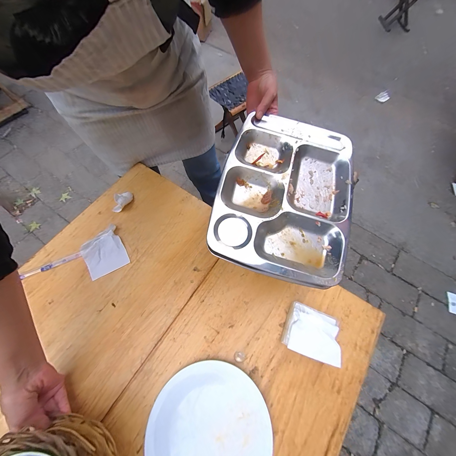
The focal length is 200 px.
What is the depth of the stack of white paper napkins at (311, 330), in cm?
41.0
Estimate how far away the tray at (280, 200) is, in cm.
41.1
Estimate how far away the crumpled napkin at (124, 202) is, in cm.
55.4
